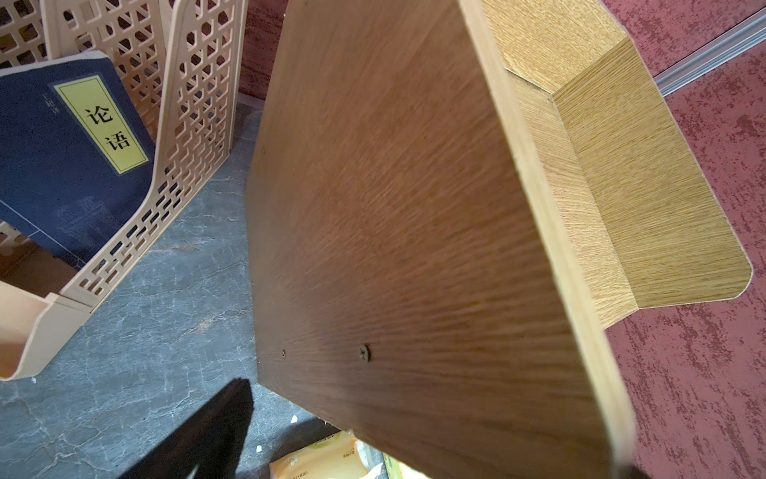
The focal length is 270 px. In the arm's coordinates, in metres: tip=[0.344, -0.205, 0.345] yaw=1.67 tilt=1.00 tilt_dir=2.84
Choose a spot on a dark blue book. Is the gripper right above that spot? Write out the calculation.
Dark blue book: at (76, 140)
Where the gripper would land: (249, 371)
Offset right in the picture: about -0.192 m
Offset up in the picture: about 0.181 m
Picture right, in the arm's axes = (cos(yaw), sin(yaw)) = (cos(1.67), sin(1.67)) = (-0.099, 0.995)
Picture up, in the arm's axes = (-sin(yaw), cos(yaw)) = (-0.995, -0.099)
Move = offset right * picture right + offset up * picture up = -0.192 * (-0.099, 0.995) + 0.181 * (-0.995, -0.099) = (-0.161, -0.209) m
New position = tip + move = (0.344, -0.205) + (-0.161, -0.209) = (0.183, -0.414) m
Length of the move = sqrt((-0.161)^2 + (-0.209)^2) = 0.264 m
Lined up (within 0.02 m)? 0.264 >= 0.02, so no
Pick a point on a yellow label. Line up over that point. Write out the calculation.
Yellow label: at (86, 97)
Where the gripper would land: (249, 371)
Offset right in the picture: about -0.186 m
Offset up in the picture: about 0.204 m
Picture right, in the arm's axes = (cos(yaw), sin(yaw)) = (cos(1.67), sin(1.67)) = (-0.099, 0.995)
Picture up, in the arm's axes = (-sin(yaw), cos(yaw)) = (-0.995, -0.099)
Move = offset right * picture right + offset up * picture up = -0.186 * (-0.099, 0.995) + 0.204 * (-0.995, -0.099) = (-0.185, -0.205) m
New position = tip + move = (0.344, -0.205) + (-0.185, -0.205) = (0.159, -0.410) m
Length of the move = sqrt((-0.185)^2 + (-0.205)^2) = 0.276 m
Already lined up (within 0.02 m)? 0.276 >= 0.02, so no
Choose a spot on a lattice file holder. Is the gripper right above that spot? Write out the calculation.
Lattice file holder: at (174, 47)
Where the gripper would land: (249, 371)
Offset right in the picture: about -0.117 m
Offset up in the picture: about 0.205 m
Picture right, in the arm's axes = (cos(yaw), sin(yaw)) = (cos(1.67), sin(1.67)) = (-0.099, 0.995)
Picture up, in the arm's axes = (-sin(yaw), cos(yaw)) = (-0.995, -0.099)
Move = offset right * picture right + offset up * picture up = -0.117 * (-0.099, 0.995) + 0.205 * (-0.995, -0.099) = (-0.192, -0.137) m
New position = tip + move = (0.344, -0.205) + (-0.192, -0.137) = (0.152, -0.342) m
Length of the move = sqrt((-0.192)^2 + (-0.137)^2) = 0.236 m
Lined up (within 0.02 m)? 0.236 >= 0.02, so no
